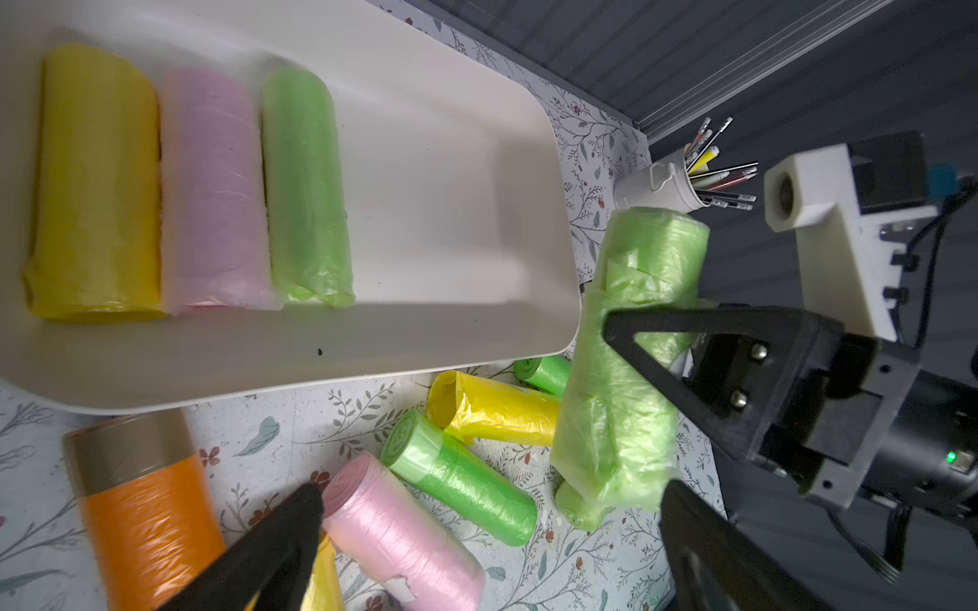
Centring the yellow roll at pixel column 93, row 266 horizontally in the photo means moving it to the right.
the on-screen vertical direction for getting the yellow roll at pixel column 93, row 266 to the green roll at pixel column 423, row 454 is down
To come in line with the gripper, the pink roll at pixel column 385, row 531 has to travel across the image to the right.
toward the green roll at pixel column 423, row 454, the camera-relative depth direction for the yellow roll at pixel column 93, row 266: farther
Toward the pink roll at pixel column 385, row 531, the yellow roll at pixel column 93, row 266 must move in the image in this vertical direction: down.
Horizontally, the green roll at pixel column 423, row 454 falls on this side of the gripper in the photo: left
